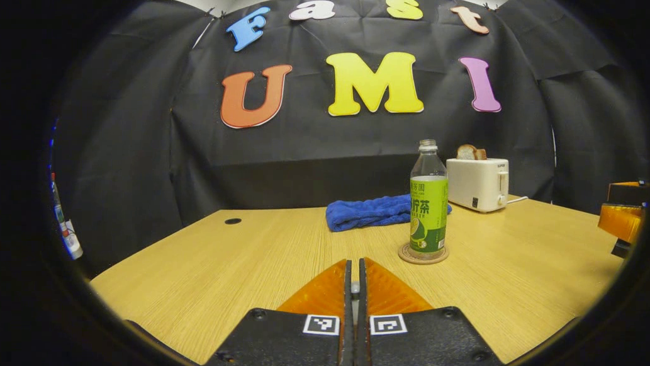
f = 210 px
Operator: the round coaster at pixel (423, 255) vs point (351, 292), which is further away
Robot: The round coaster at pixel (423, 255)
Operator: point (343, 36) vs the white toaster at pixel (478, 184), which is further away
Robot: Point (343, 36)
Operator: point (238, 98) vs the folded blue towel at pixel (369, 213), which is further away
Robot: Point (238, 98)
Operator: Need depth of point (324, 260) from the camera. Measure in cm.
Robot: 31.8cm
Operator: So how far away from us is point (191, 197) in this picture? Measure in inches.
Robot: 27.7in
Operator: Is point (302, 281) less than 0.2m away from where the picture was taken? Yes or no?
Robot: No
